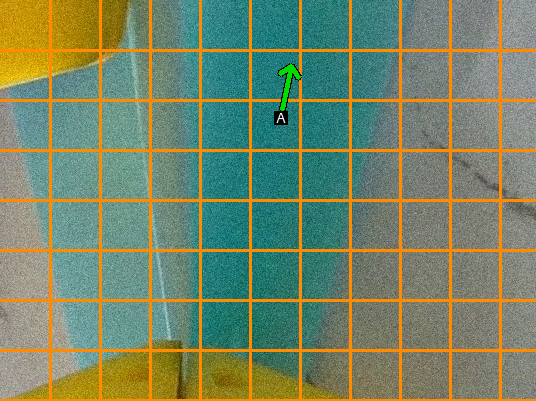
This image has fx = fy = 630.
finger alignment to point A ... 2 centimeters to the right and 4 centimeters up
